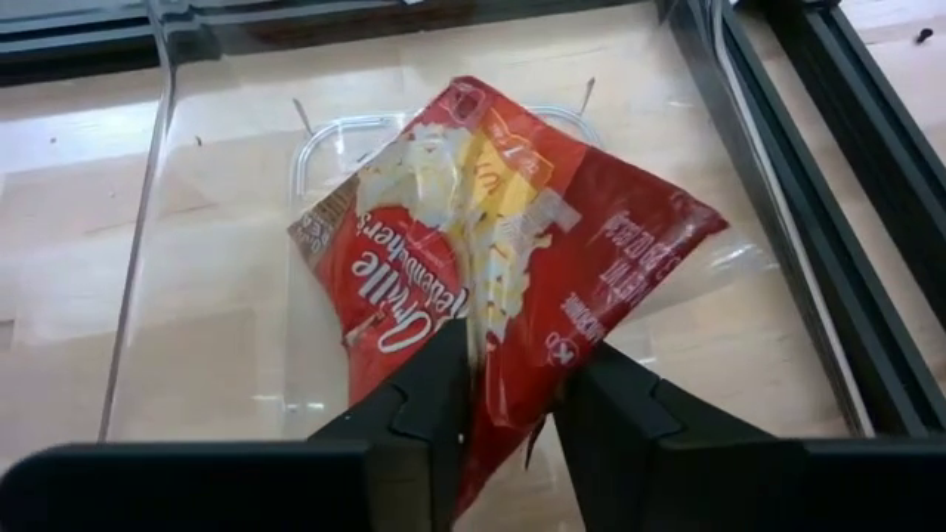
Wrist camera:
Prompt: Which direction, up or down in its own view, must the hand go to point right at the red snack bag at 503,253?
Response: Up.

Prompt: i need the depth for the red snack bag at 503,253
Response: ~94 millimetres.

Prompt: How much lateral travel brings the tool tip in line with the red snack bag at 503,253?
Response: Left by 4 millimetres.

